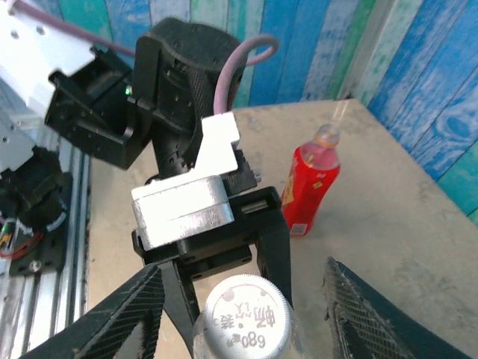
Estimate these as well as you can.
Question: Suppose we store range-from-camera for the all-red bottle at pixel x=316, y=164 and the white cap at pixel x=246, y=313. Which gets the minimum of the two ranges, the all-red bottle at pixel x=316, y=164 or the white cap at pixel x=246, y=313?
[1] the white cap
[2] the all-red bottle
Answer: [1] the white cap

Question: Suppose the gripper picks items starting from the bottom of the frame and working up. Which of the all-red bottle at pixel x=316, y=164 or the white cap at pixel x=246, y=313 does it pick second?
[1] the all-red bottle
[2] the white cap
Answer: [1] the all-red bottle

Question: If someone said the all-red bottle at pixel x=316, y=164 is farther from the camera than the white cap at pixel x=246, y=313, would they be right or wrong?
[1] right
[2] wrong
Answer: [1] right

